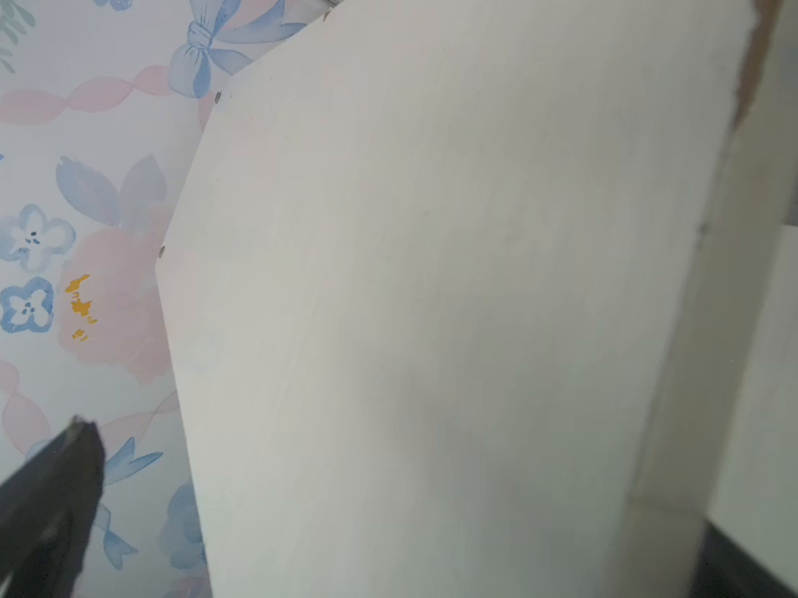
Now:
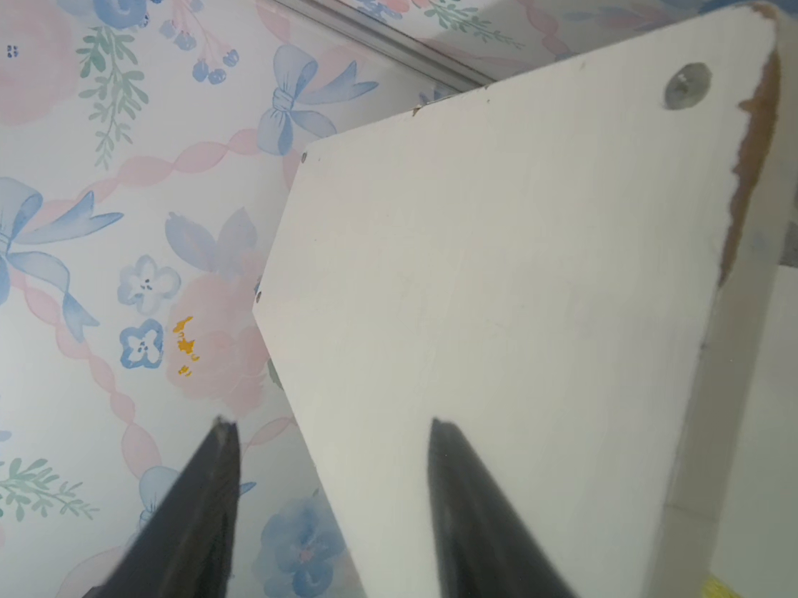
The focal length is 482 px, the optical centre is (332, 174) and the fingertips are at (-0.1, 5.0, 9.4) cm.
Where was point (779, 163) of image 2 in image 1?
out of view
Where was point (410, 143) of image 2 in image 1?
[332, 43]
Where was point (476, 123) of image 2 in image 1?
out of view
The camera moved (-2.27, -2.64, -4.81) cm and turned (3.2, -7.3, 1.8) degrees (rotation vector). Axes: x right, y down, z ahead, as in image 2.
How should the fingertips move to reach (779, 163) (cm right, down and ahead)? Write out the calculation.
Same point in image 1: out of view, so can't triangulate
Estimated depth ≈ 10.3 cm
Right of the camera = (x - centre x) · depth / focal length = (779 - 332) · 10.3 / 482 = 9.6 cm
Down from the camera = (y - centre y) · depth / focal length = (163 - 174) · 10.3 / 482 = -0.2 cm
Offset = (right, down, depth) - fingertips = (9.6, -0.2, 10.3) - (-0.1, 5.0, 9.4) = (9.7, -5.2, 0.9) cm
Would closing now pinch that exact spot? no
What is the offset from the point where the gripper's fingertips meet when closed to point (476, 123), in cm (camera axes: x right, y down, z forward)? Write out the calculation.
Same point in image 1: out of view, so can't triangulate
Estimated depth ≈ 21.7 cm
Right of the camera ≈ 6.5 cm
Down from the camera ≈ -2.1 cm
Offset = (right, down, depth) - fingertips = (6.5, -2.1, 21.7) - (-0.1, 5.0, 9.4) = (6.6, -7.1, 12.3) cm
Would closing now pinch that exact spot? no
